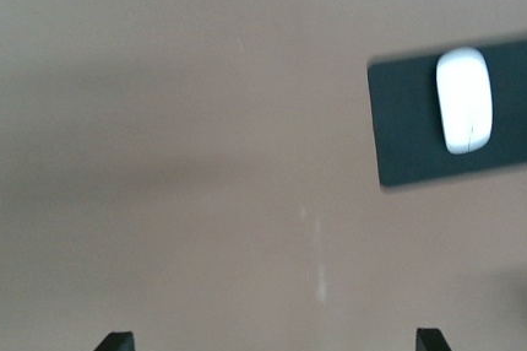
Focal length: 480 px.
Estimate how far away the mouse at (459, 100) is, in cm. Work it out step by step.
Physical span ≈ 5.9 cm
Endpoints: (440, 104), (491, 96)
Span in pixels = √((491 - 440)² + (104 - 96)²) = 52 px
Depth = focal length × physical span / span in pixels = 480 × 5.9 / 52 = 54.5 cm
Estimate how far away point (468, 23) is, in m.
0.53
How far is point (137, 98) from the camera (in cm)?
52.3
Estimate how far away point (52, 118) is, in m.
0.52
